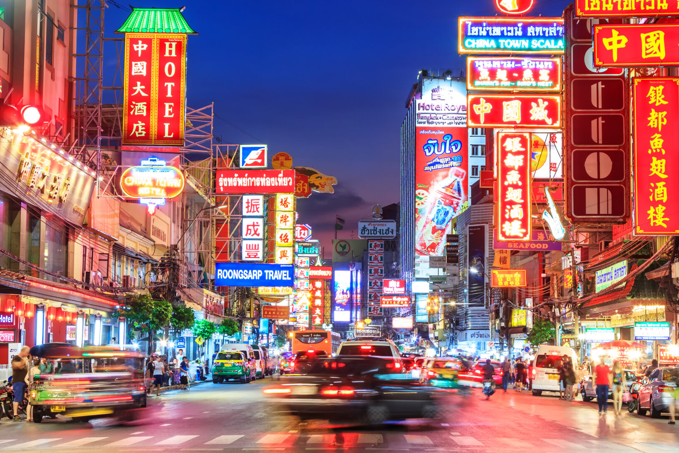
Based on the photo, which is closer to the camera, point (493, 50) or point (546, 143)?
point (493, 50)

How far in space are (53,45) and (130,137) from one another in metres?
9.43

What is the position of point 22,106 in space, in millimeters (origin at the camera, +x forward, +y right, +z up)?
(23011, -6993, 2642)

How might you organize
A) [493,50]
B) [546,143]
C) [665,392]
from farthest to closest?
[546,143] → [493,50] → [665,392]

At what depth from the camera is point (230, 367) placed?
206 ft

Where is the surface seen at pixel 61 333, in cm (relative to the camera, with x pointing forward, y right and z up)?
(4623, -1228, -473)

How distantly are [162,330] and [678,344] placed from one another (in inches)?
1184

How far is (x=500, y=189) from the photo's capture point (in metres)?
47.3

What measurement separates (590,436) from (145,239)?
155 feet

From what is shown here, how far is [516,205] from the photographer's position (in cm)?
4723

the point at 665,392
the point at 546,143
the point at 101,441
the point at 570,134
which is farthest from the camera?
the point at 546,143

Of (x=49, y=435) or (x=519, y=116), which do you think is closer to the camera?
(x=49, y=435)

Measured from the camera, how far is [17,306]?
111 feet

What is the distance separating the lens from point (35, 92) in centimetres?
4638

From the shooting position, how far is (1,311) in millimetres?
33545

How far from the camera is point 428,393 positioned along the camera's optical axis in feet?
78.4

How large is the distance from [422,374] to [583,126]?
1594 centimetres

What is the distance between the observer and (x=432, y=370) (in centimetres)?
4928

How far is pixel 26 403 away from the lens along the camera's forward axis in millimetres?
30357

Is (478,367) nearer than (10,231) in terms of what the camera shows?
No

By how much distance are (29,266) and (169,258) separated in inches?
849

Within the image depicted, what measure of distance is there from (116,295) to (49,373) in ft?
95.0

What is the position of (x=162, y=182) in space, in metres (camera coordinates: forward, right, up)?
(48.93, -8.30, 2.07)
